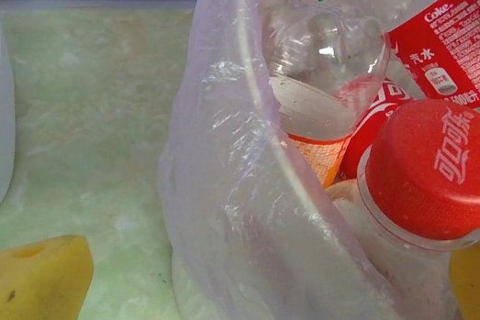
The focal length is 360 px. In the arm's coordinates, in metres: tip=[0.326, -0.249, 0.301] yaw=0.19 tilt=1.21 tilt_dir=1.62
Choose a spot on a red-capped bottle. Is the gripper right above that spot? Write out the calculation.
Red-capped bottle: pixel (440, 166)
Spot straight below the gripper: (269, 232)
Error right in the picture ~ 0.023 m
Error up in the picture ~ 0.004 m
Picture right, in the arm's axes = (cos(yaw), sin(yaw)) = (cos(0.19), sin(0.19)) = (0.982, 0.189)
Picture up, in the arm's axes = (-sin(yaw), cos(yaw)) = (-0.189, 0.982)
Move = error right * picture right + error up * picture up = 0.023 * (0.982, 0.189) + 0.004 * (-0.189, 0.982) = (0.022, 0.008) m
Target = tip + move = (0.326, -0.249) + (0.022, 0.008) = (0.348, -0.241) m
Length of the move = sqrt(0.022**2 + 0.008**2) = 0.023 m
Lined up (within 0.02 m)? 0.023 >= 0.02, so no
